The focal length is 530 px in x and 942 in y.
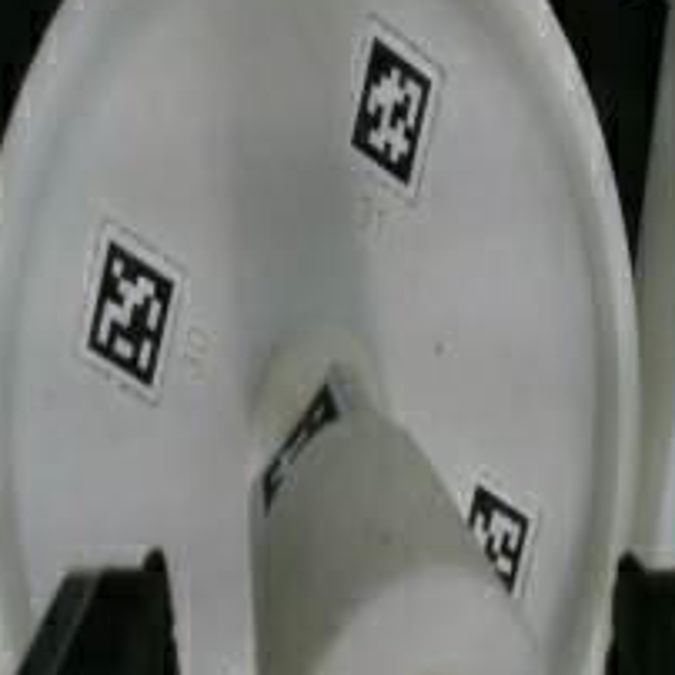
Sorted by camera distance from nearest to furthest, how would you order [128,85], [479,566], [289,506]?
[479,566] < [289,506] < [128,85]

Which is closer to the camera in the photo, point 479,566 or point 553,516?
point 479,566

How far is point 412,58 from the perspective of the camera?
0.163 meters

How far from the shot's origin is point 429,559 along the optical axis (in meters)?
0.070

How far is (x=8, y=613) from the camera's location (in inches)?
6.35

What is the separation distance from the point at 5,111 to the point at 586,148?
176 mm

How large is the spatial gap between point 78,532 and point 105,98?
75mm

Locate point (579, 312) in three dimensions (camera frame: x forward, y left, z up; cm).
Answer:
(17.2, -8.0, 0.5)

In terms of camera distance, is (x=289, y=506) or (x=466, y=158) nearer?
(x=289, y=506)

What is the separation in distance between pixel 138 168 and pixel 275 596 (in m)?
0.104

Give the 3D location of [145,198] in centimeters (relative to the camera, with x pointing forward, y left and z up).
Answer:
(16.2, 5.8, 2.4)

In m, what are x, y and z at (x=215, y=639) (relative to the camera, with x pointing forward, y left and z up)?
(0.174, 0.039, -0.055)

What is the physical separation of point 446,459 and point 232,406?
0.070 meters

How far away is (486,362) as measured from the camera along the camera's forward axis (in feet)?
0.567

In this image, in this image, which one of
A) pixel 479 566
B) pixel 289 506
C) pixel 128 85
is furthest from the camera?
pixel 128 85

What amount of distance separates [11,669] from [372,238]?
0.132 metres

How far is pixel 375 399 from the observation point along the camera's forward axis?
0.166 metres

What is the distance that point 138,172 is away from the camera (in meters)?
0.161

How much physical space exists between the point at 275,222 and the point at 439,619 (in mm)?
110

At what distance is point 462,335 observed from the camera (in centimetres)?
17.2

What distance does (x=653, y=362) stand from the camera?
0.539 feet

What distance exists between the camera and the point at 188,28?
0.521 ft
